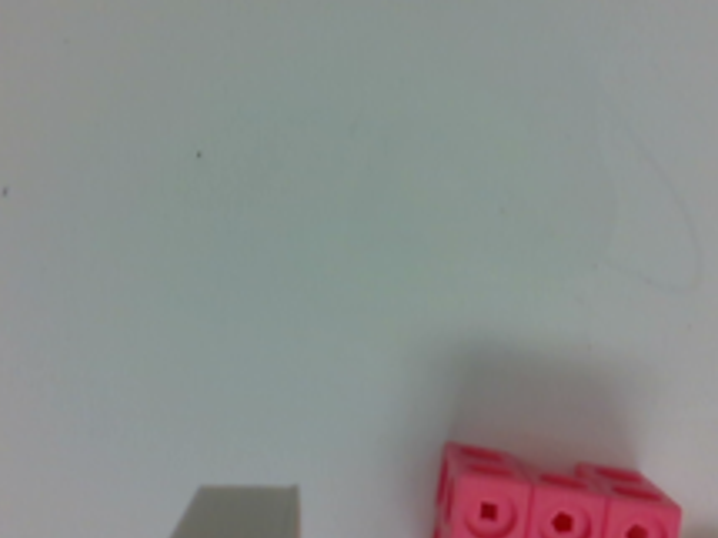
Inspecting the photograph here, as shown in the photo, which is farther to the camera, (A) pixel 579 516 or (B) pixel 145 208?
(B) pixel 145 208

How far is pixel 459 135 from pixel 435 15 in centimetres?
3.6

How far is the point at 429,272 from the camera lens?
304mm

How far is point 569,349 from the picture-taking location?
306 millimetres

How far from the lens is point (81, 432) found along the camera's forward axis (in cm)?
30.5

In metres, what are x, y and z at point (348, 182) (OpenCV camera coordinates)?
(-0.003, -0.026, 0.303)

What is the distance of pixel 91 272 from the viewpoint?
11.96 inches

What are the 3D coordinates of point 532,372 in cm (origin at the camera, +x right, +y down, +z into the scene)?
(5.2, 3.1, 30.6)

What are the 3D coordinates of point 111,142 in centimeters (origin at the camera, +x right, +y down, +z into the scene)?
(-7.3, -3.8, 30.2)

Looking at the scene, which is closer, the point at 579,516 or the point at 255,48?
the point at 579,516

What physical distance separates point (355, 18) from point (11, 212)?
117mm

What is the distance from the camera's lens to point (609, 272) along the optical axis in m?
0.305

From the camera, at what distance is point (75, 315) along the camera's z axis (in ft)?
0.998

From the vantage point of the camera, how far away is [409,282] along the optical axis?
0.305 m

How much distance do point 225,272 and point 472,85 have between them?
9.2 centimetres

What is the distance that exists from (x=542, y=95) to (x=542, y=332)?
0.231ft

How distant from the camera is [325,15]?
11.87 inches

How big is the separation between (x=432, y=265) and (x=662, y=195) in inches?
2.79

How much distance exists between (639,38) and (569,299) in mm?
79

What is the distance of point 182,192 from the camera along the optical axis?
303 millimetres
